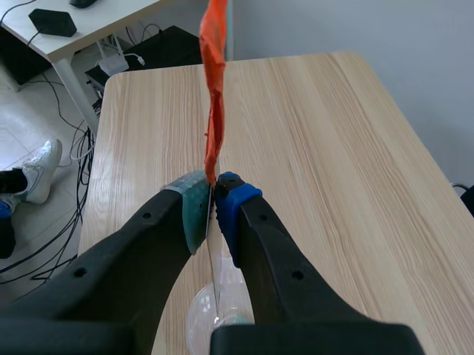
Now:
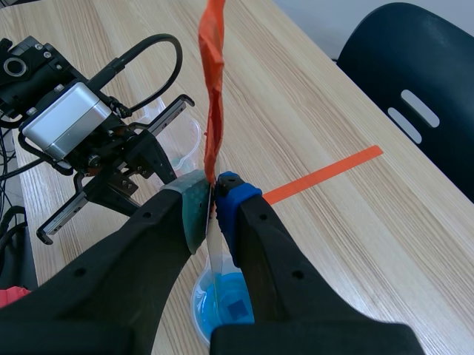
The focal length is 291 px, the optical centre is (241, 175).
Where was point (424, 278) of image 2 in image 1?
out of view
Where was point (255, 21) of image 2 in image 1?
[372, 130]
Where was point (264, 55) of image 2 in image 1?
[375, 182]
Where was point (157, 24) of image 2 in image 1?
[258, 115]
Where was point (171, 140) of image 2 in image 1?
[241, 285]
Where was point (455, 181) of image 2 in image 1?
out of view
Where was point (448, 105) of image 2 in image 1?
out of view
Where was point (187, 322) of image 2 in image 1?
out of view
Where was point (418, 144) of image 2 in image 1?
out of view
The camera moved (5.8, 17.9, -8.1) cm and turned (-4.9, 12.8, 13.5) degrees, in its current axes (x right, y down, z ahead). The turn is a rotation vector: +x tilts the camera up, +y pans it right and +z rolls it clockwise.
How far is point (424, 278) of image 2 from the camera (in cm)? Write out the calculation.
Same point in image 1: out of view, so can't triangulate
Depth by eye ≈ 38.3 cm
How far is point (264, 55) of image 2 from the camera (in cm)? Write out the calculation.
Same point in image 1: (375, 182)
Lens distortion: small
Corrected for the turn = (375, 182) rotated by (4.9, -12.8, -13.5) degrees = (299, 135)
Disparity in y = 135 - 55 = 80 px
Pixels from centre = 135 - 175 = -40 px
Depth = (focal length · move down - pixels from centre · move ahead) / disparity = (291 · 17.9 - (-40) · (-8.1)) / 80 = (5208.9 - 324) / 80 = 4884.9 / 80 = 61.1 cm
